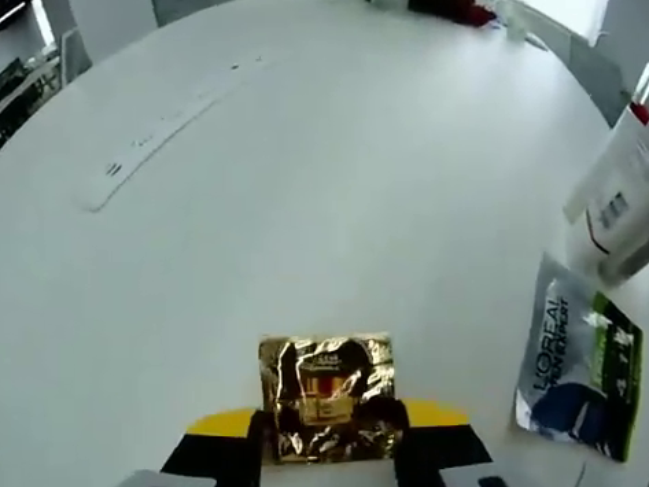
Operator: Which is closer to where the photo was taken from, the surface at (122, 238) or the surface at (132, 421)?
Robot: The surface at (132, 421).
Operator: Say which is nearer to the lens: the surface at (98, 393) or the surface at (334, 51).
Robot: The surface at (98, 393).
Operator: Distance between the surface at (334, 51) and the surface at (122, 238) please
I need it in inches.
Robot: 13.9 in.
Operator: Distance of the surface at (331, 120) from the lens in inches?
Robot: 9.4 in.
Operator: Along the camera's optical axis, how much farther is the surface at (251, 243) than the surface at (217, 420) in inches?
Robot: 3.3 in.
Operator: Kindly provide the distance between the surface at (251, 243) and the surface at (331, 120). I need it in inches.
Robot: 5.4 in.
